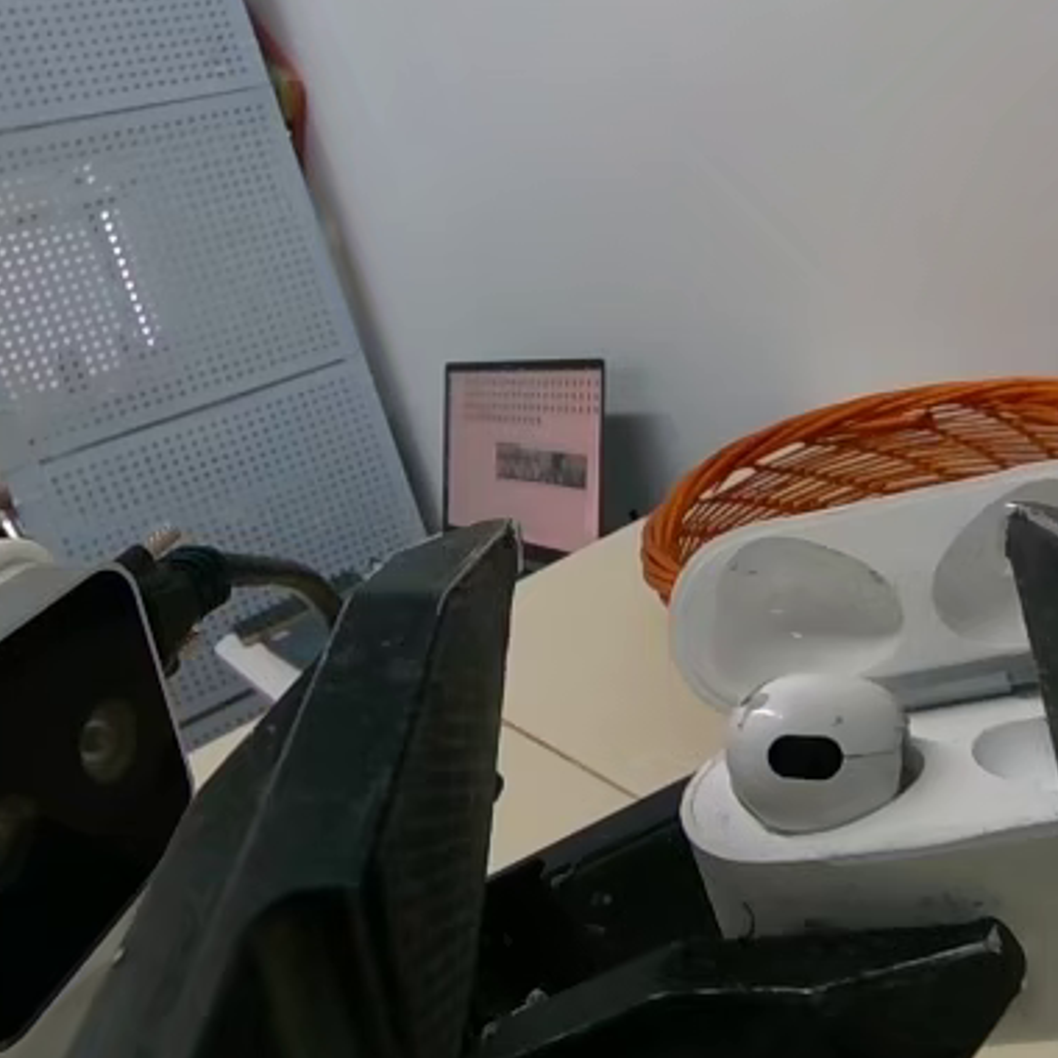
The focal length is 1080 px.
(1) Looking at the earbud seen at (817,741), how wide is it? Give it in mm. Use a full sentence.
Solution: The width across the earbud seen at (817,741) works out to 18 mm.
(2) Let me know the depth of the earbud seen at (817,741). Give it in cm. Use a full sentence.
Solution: The camera is separated from the earbud seen at (817,741) by 10.4 cm.
